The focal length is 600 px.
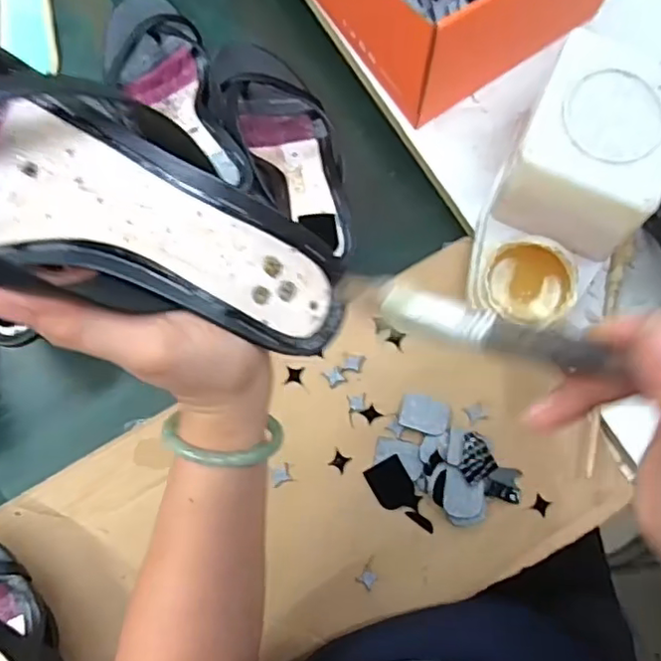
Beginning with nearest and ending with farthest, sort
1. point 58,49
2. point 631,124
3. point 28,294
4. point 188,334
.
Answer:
point 28,294 → point 188,334 → point 631,124 → point 58,49

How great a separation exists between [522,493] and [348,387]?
0.528ft

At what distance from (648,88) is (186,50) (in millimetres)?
383

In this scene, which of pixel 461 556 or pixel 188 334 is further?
pixel 461 556

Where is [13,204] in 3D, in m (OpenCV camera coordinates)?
(-0.120, -0.046, 0.243)

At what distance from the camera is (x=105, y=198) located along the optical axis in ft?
0.827

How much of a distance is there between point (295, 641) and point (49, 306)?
0.319 meters

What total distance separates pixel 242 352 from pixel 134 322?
1.85 inches

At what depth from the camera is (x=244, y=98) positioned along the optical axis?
56.2 centimetres

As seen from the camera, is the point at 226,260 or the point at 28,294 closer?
the point at 28,294

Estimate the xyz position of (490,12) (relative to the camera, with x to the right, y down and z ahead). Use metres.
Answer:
(0.111, -0.214, 0.443)

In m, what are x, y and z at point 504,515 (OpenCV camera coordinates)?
(0.137, 0.146, 0.450)

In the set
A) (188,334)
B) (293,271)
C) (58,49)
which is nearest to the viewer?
(188,334)

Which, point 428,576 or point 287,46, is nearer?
point 428,576

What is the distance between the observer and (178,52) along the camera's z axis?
1.891 ft

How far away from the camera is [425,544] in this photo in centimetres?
44.3

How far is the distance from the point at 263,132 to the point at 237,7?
14.5 cm

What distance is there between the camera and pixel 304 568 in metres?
0.434

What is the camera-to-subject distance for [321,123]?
557 millimetres

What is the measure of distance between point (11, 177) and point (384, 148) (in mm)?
375

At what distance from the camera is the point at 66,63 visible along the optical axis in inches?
22.92

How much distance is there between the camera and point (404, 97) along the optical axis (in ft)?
1.672

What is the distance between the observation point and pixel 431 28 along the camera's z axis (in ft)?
1.394
